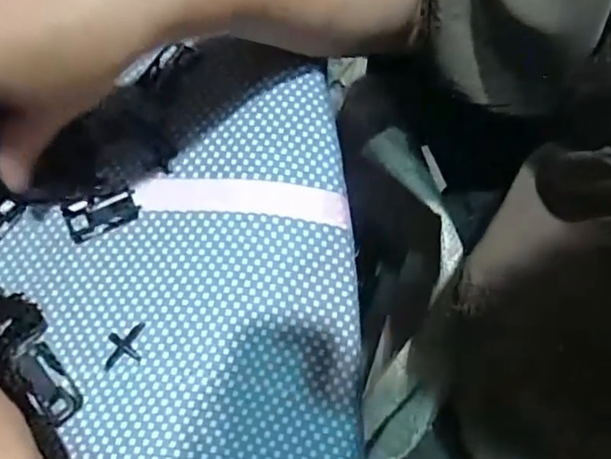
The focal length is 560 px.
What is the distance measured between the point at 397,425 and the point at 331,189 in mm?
214

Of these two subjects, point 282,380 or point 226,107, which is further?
point 226,107

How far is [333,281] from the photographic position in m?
0.293

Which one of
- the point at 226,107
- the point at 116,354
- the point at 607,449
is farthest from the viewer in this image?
the point at 226,107

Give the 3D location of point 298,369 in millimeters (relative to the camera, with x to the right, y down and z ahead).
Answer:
(-3, 70, 281)

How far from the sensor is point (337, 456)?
0.271 metres

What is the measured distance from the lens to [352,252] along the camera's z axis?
11.75 inches

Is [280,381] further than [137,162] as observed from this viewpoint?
No

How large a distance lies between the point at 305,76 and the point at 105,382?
0.197m

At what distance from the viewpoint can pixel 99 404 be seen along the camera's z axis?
0.281m

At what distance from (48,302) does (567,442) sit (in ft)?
0.882

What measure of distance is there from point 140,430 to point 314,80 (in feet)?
0.684

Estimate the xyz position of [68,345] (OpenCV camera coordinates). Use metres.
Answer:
(-0.122, 0.060, 0.290)

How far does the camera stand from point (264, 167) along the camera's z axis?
31.0 centimetres

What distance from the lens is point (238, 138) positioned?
0.314 m

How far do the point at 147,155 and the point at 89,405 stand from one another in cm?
13.4

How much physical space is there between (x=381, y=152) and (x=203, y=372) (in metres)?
0.275

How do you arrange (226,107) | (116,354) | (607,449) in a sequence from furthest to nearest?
(226,107), (116,354), (607,449)

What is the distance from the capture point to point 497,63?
0.307 metres

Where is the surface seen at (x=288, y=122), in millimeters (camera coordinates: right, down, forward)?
(-10, -60, 315)

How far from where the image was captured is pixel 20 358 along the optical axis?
281mm

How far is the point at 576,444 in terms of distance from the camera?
26.4 cm
